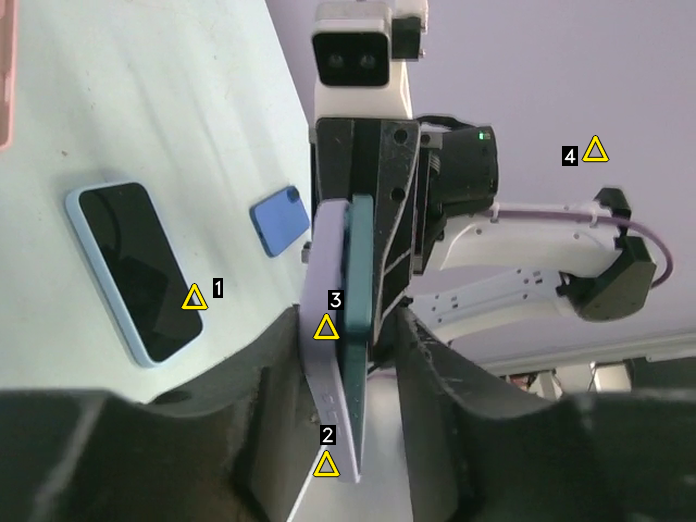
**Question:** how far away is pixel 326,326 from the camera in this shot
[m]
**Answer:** 0.131

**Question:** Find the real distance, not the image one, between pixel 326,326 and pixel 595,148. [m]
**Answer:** 0.777

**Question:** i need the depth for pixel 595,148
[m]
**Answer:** 0.737

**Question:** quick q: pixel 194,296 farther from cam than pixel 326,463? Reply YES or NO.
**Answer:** NO.

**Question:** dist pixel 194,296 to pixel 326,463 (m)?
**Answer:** 0.305

